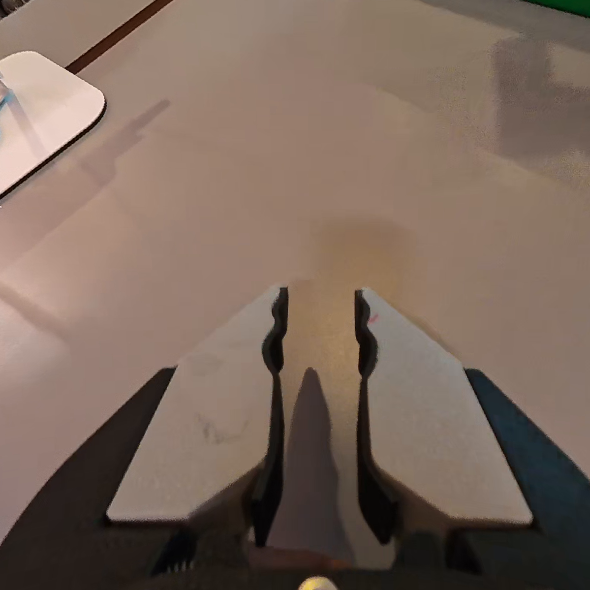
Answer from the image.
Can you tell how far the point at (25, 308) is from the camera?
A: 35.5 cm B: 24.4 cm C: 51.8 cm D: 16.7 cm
B
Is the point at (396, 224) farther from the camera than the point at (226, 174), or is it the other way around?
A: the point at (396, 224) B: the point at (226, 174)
B
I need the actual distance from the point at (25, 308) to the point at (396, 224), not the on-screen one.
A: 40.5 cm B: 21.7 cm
B
